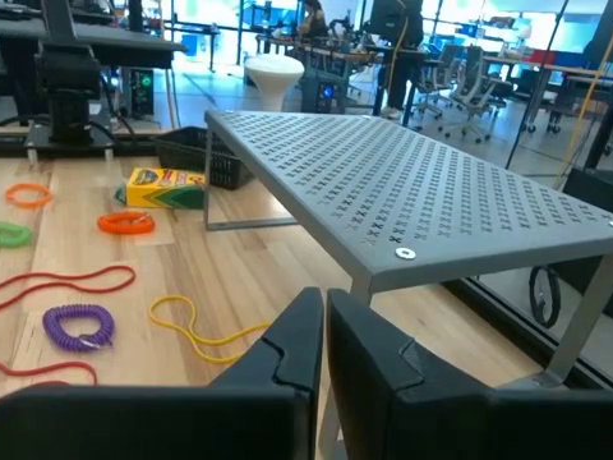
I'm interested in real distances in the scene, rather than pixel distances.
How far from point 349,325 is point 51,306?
33.0cm

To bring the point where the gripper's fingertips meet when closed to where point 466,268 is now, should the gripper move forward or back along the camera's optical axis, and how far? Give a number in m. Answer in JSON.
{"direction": "forward", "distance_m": 0.096}

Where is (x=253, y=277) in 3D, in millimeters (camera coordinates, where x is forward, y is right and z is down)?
(408, -53, 47)

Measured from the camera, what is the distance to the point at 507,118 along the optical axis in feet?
15.297

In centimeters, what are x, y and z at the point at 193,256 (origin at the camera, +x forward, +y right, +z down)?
(42.6, -11.8, 2.7)

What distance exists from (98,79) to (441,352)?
1.954 ft

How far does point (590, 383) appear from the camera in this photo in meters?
0.315

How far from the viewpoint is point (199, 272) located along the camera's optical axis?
15.79 inches

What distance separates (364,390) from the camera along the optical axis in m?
0.070

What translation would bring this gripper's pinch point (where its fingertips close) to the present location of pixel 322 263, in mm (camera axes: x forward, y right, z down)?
(340, 11, 17)

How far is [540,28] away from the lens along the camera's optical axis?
3.925 m

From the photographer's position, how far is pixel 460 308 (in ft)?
1.345

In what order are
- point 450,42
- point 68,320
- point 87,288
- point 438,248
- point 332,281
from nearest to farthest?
point 438,248
point 68,320
point 87,288
point 332,281
point 450,42

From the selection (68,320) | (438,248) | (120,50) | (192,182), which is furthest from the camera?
(120,50)

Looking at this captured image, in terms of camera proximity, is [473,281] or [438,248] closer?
[438,248]

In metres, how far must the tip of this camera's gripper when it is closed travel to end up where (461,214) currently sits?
0.170

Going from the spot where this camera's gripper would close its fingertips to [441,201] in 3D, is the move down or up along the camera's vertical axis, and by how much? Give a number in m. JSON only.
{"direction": "up", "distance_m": 0.038}

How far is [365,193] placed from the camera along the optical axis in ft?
0.865

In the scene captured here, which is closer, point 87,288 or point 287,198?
point 287,198

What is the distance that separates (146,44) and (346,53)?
128.91 inches

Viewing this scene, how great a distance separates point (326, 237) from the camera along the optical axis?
0.697ft

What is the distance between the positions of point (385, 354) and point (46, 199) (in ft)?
1.785

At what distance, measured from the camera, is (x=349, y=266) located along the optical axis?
194 mm

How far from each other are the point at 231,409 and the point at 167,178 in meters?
0.538

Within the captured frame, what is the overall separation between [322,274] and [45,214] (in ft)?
1.069

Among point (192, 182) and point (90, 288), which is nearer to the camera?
point (90, 288)

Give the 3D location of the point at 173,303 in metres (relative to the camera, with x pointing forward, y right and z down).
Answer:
(0.353, -0.116, 0.064)
